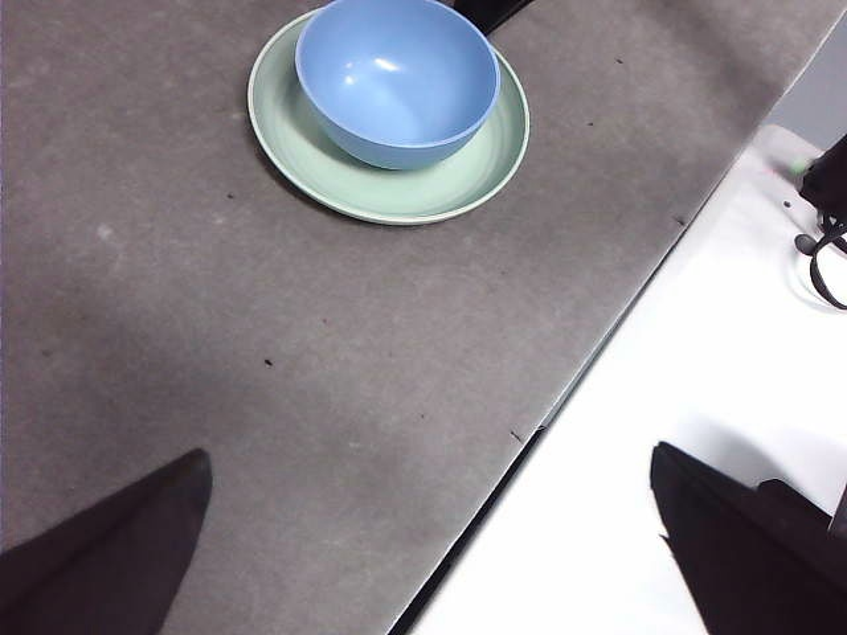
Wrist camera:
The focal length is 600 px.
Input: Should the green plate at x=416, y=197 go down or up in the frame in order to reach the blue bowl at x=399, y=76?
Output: up
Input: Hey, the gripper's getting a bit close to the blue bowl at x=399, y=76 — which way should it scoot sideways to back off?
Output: right
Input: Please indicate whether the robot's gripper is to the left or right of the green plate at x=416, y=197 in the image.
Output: right
